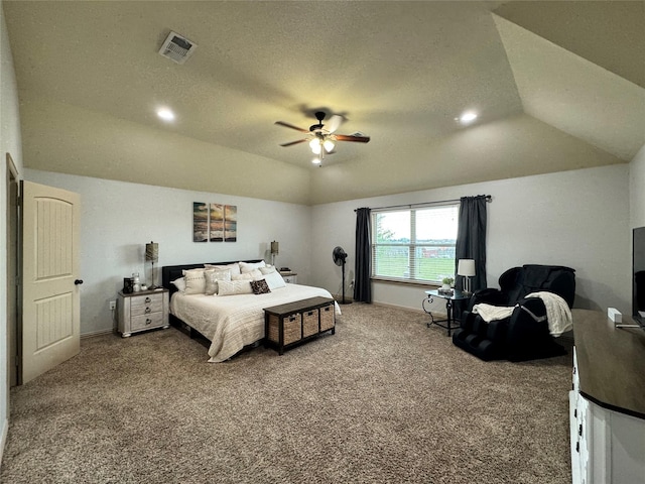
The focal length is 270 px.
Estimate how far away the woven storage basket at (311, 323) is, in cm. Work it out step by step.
Endpoints: (310, 310), (310, 336)
Real size ~ 35.4 cm
Size in pixels = 336 - 310 = 26 px
Distance from the camera = focal length * real size / size in pixels = 270 * 35.4 / 26 = 367.6 cm
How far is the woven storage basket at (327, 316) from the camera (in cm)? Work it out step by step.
Endpoints: (327, 305), (328, 330)
Real size ~ 35.6 cm
Size in pixels = sqrt((328 - 327)**2 + (330 - 305)**2) = 25 px
Distance from the camera = focal length * real size / size in pixels = 270 * 35.6 / 25 = 384.5 cm
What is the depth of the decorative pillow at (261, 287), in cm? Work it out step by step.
Endpoints: (250, 288), (268, 285)
Real size ~ 28.3 cm
Size in pixels = sqrt((268 - 250)**2 + (288 - 285)**2) = 18 px
Distance from the camera = focal length * real size / size in pixels = 270 * 28.3 / 18 = 424.5 cm
